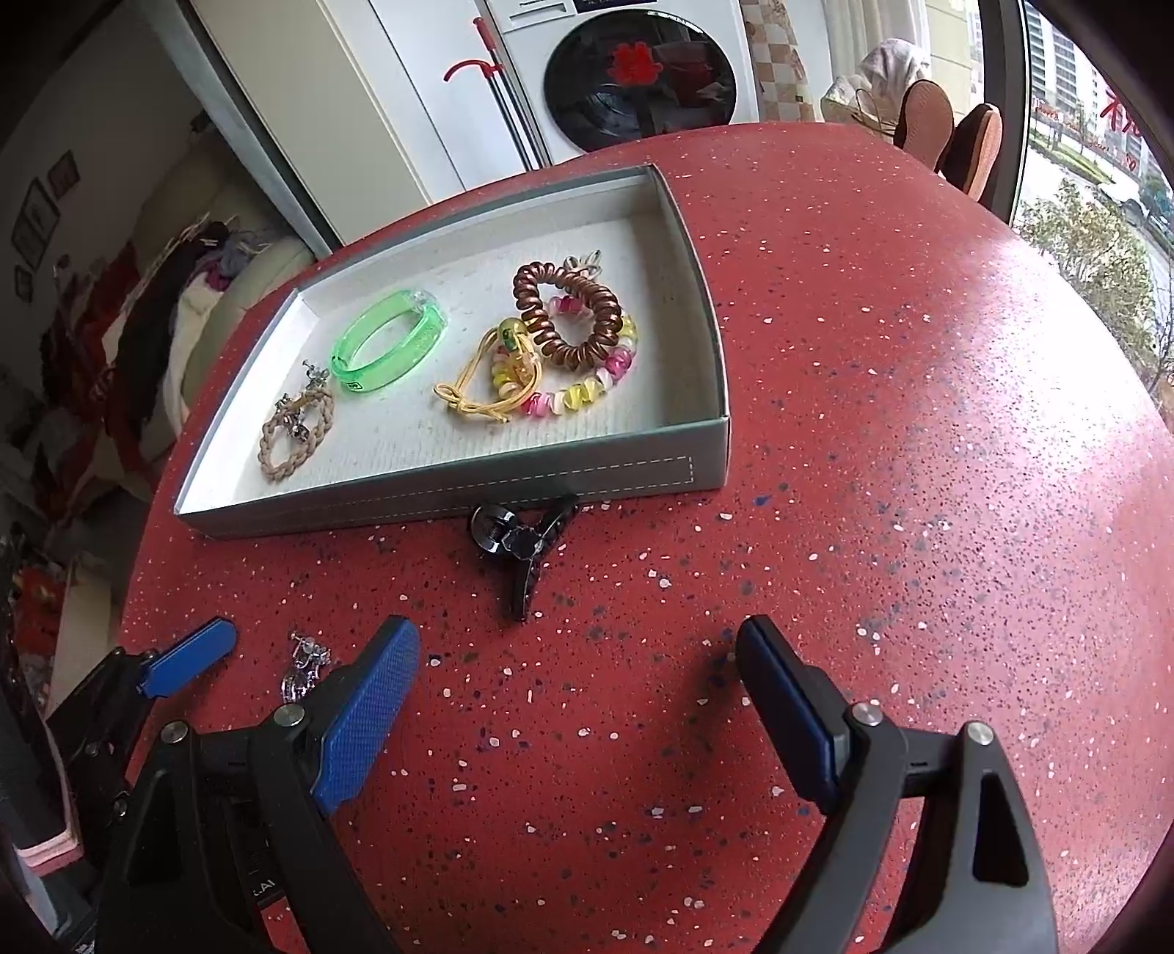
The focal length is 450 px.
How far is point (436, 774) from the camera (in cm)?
12.2
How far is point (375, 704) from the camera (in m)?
0.086
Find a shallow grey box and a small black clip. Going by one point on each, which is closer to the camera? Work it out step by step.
Shallow grey box: at (397, 455), depth ≈ 19.0 cm
Small black clip: at (499, 531), depth ≈ 13.9 cm
Compare the depths: 13.9 < 19.0
Closer: small black clip
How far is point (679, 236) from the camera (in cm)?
17.0
